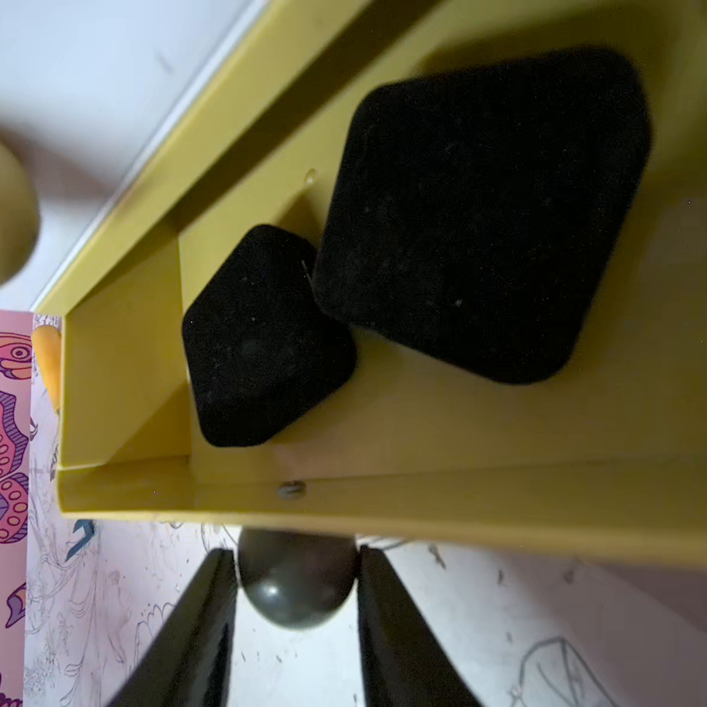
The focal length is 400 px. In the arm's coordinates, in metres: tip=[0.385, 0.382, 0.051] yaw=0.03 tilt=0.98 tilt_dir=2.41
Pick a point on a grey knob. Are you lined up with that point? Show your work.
Grey knob: pixel (295, 592)
Where the gripper would land if lowered straight down: (298, 573)
Error right in the picture: about 0.008 m
Error up in the picture: about 0.000 m
Picture right, in the arm's axes = (cos(yaw), sin(yaw)) = (cos(0.03), sin(0.03)) = (1.000, 0.030)
Picture up, in the arm's axes = (-sin(yaw), cos(yaw)) = (-0.030, 1.000)
Move = error right * picture right + error up * picture up = 0.008 * (1.000, 0.030) + 0.000 * (-0.030, 1.000) = (0.008, 0.000) m
Goal = tip + move = (0.385, 0.382) + (0.008, 0.000) = (0.393, 0.382) m
Length of the move = sqrt(0.008^2 + 0.000^2) = 0.008 m
Lined up (within 0.02 m)? 0.008 < 0.02, so yes
